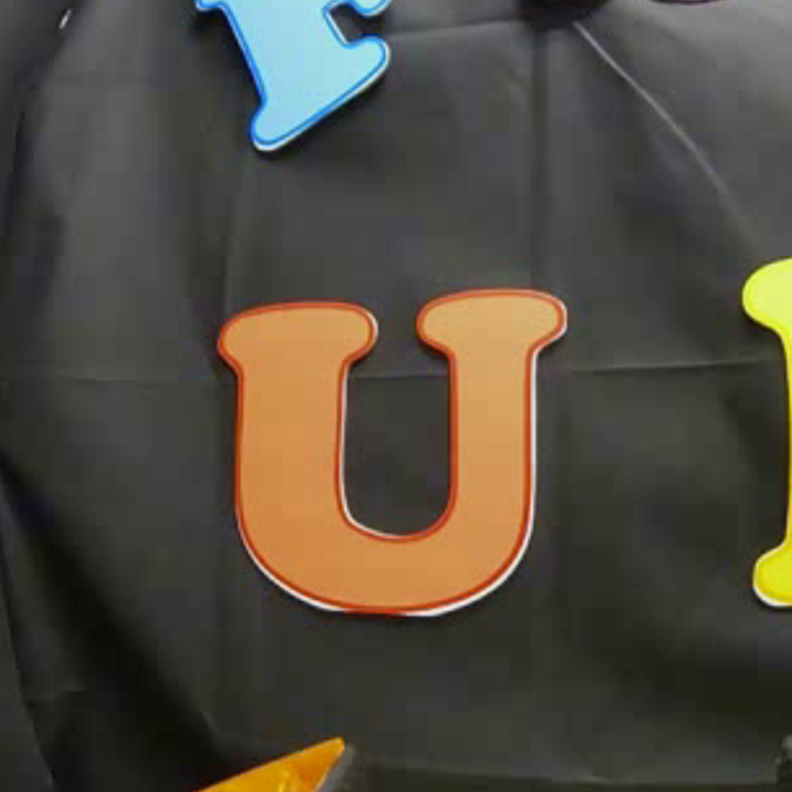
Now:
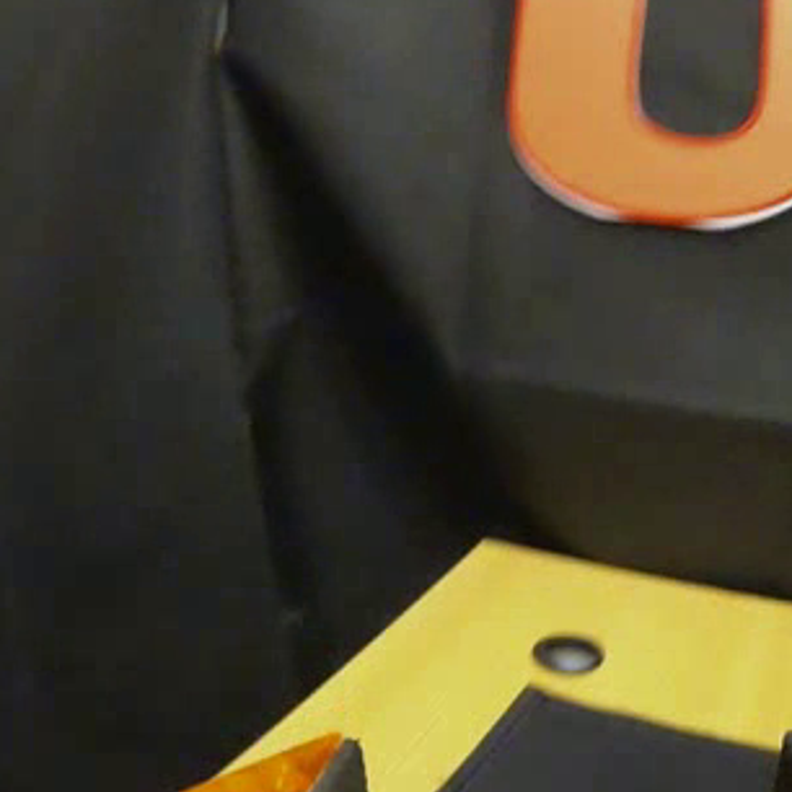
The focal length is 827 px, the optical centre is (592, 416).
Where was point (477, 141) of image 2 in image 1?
[214, 534]
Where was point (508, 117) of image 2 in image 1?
[237, 517]
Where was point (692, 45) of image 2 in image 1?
[390, 438]
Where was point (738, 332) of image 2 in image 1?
[455, 704]
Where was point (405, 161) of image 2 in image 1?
[151, 549]
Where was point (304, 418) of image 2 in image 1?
[98, 774]
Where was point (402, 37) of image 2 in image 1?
[140, 427]
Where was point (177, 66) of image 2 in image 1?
out of view
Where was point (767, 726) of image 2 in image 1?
out of view
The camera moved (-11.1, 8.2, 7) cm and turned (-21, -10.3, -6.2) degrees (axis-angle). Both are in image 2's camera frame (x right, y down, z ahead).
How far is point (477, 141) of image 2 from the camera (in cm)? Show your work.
Same point in image 1: (214, 534)
Lens distortion: too large to triangulate
Depth by eye ≈ 62.7 cm
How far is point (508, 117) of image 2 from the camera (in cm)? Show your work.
Same point in image 1: (237, 517)
Lens distortion: too large to triangulate
Depth by eye ≈ 61.5 cm
